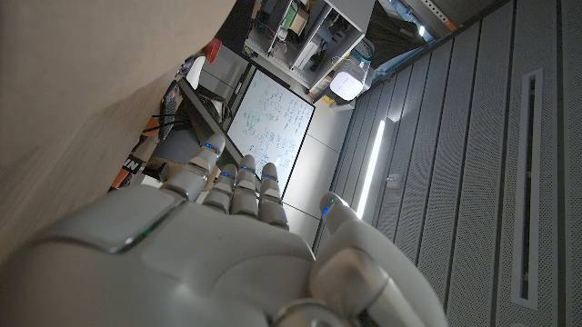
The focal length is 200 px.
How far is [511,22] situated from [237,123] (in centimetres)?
225.8

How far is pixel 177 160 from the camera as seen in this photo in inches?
60.96

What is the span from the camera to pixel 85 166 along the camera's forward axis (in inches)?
11.36

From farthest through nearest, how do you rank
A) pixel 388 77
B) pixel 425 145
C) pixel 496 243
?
pixel 388 77 → pixel 425 145 → pixel 496 243

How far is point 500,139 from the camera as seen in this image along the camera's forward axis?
123.1 centimetres

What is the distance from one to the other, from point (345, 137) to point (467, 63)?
1.440 metres

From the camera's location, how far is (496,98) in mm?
1338

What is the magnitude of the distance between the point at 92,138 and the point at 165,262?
1.070ft

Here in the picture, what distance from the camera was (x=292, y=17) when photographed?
186.0 centimetres

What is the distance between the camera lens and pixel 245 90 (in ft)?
7.028

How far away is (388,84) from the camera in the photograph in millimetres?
2438

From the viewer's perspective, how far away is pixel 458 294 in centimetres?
112.7

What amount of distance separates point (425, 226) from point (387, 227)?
0.305 meters

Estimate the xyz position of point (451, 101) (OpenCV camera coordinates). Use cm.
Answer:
(132.4, -50.0, 162.3)

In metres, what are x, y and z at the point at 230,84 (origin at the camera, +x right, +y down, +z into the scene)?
(-0.633, -0.865, 2.255)

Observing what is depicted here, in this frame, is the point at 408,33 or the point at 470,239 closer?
the point at 470,239

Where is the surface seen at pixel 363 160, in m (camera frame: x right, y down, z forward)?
(0.878, -0.086, 2.320)

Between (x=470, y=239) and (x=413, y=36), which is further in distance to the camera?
(x=413, y=36)

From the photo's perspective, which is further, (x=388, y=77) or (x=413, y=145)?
(x=388, y=77)

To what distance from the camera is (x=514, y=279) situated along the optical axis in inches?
38.14

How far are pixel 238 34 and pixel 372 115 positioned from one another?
6.794 ft

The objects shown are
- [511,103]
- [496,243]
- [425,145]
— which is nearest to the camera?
[496,243]

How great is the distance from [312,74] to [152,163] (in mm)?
1985
